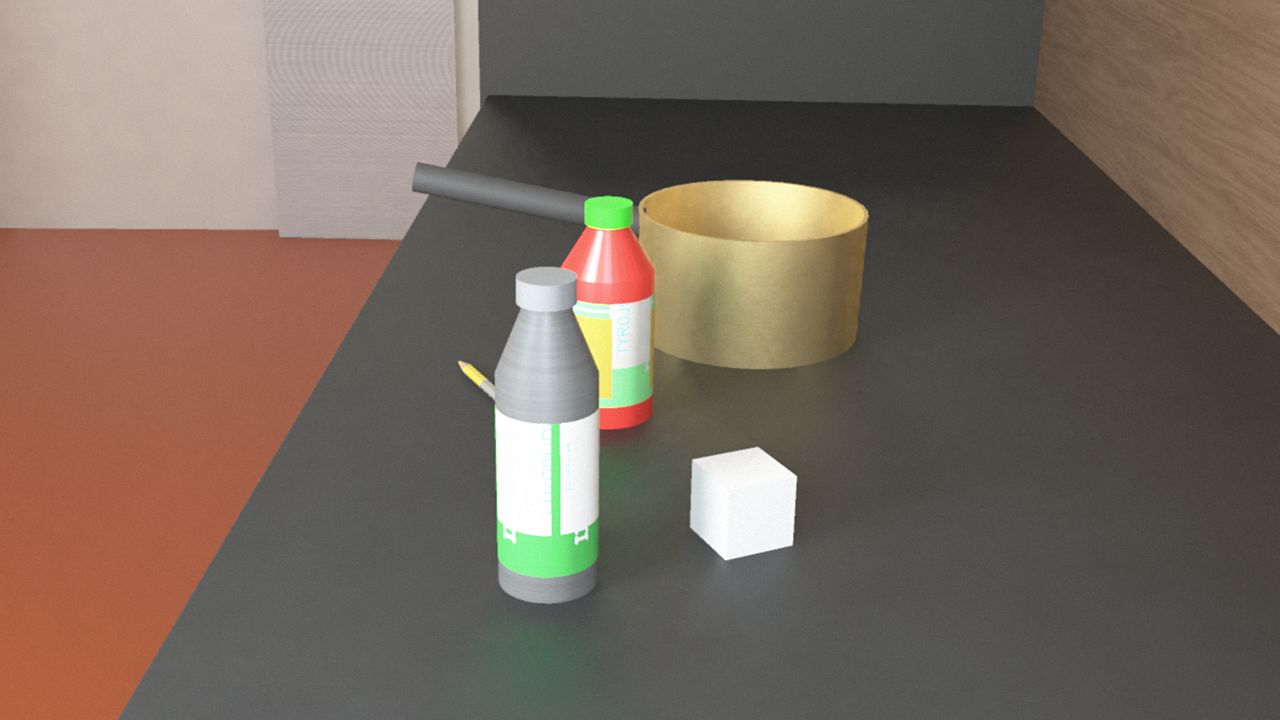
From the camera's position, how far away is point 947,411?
1013 millimetres

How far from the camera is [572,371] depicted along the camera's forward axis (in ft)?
2.402

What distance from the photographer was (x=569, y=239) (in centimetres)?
137.2

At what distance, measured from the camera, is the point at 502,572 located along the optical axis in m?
0.779

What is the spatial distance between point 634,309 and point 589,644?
27.7 centimetres

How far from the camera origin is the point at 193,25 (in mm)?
3506

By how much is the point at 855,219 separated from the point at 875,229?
0.282 meters

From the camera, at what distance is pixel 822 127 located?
1.830m

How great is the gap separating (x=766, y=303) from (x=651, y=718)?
0.440 metres

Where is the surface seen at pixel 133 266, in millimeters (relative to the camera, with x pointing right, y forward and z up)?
(-1138, 3399, 210)

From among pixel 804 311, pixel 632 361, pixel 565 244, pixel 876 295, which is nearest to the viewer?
pixel 632 361

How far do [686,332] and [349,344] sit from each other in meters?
0.248

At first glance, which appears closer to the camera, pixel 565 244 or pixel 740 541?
pixel 740 541

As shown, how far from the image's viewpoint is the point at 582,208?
43.80 inches

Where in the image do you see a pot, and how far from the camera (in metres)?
[722, 277], 1.057 metres

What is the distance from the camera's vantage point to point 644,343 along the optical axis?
0.967 m

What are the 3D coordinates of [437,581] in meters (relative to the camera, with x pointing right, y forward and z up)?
(-0.106, 0.789, -0.115)

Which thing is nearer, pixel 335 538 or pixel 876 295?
pixel 335 538
